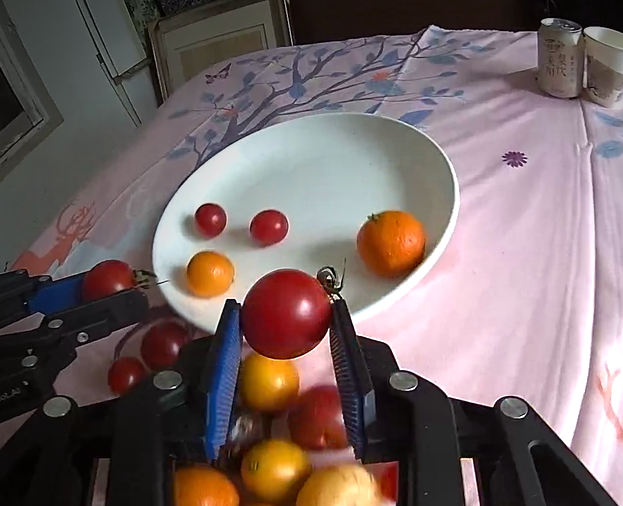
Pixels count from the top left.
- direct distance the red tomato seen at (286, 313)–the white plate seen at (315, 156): 28 centimetres.
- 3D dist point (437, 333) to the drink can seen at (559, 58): 36 centimetres.
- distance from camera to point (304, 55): 60 centimetres.
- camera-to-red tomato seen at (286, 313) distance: 12 centimetres.
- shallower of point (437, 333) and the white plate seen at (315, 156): Point (437, 333).
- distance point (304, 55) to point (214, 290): 51 centimetres.
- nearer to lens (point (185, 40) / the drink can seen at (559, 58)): The drink can seen at (559, 58).
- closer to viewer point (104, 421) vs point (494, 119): Point (104, 421).
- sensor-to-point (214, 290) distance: 27 centimetres.
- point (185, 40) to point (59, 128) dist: 62 centimetres.
